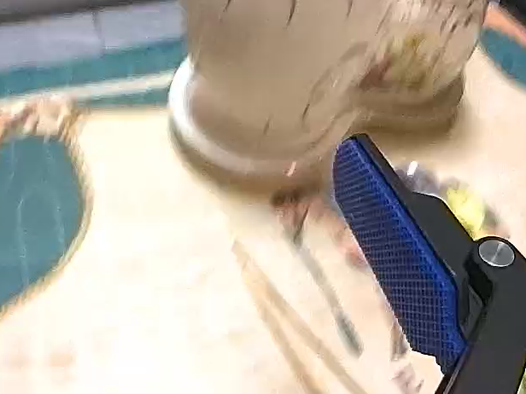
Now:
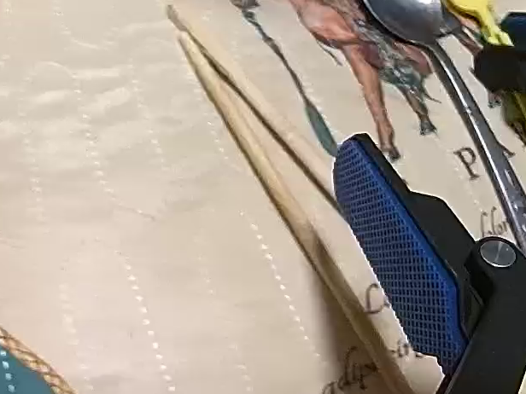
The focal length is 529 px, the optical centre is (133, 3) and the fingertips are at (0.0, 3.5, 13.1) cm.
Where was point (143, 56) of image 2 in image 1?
[212, 283]
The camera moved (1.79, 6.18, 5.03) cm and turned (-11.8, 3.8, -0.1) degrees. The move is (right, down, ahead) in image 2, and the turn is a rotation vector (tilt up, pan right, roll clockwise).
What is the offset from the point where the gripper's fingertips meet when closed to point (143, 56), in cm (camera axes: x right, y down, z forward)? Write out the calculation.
Match in image 1: (212, 283)
Lens distortion: too large to triangulate
Estimated depth ≈ 18.2 cm
Right of the camera = (x − centre x) × depth / focal length = (143 − 133) × 18.2 / 529 = 0.3 cm
Down from the camera = (y − centre y) × depth / focal length = (56 − 3) × 18.2 / 529 = 1.8 cm
Offset = (right, down, depth) − fingertips = (0.3, 1.8, 18.2) − (0.0, 3.5, 13.1) = (0.3, -1.7, 5.1) cm
If I closed now, would that point be between the fingertips? no
